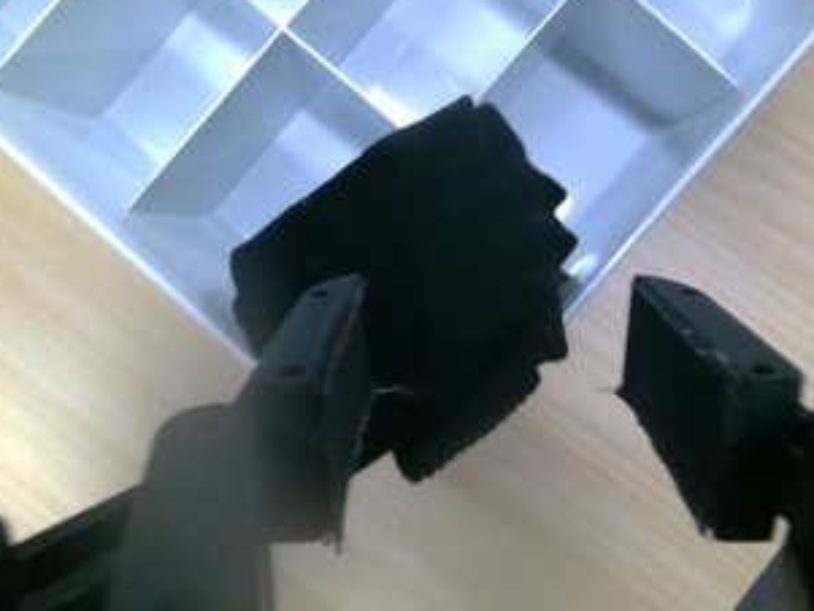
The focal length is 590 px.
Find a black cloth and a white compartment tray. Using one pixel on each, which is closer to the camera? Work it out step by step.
Black cloth: pixel (431, 220), depth ≈ 14.2 cm
White compartment tray: pixel (185, 85), depth ≈ 23.8 cm
Compare the depths: 14.2 < 23.8
Closer to the camera: black cloth
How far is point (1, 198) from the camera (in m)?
0.24
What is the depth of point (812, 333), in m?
0.24
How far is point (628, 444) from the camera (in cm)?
24.0
